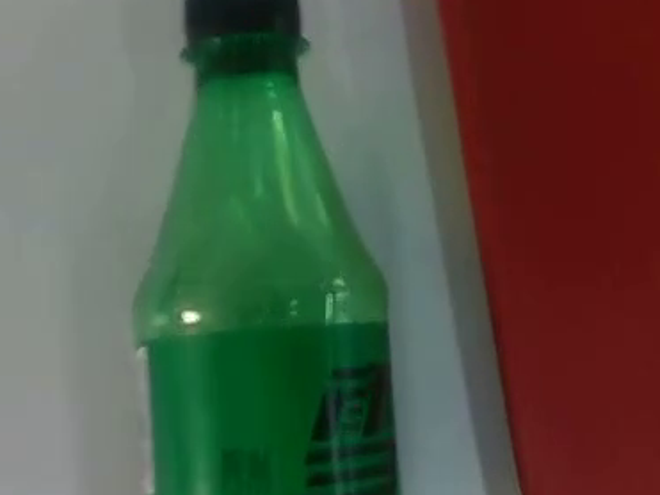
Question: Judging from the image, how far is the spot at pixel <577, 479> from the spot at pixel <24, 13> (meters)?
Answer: About 0.192 m, straight-line.

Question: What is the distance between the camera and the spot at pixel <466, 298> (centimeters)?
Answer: It's 29.9 cm away.

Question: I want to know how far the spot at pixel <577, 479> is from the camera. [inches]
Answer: It's 11.6 in away.

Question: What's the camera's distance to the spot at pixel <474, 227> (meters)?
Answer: Estimated at 0.301 m.

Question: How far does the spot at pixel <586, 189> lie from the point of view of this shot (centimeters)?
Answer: That's 30.7 cm.

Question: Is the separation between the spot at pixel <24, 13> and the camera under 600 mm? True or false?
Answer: True

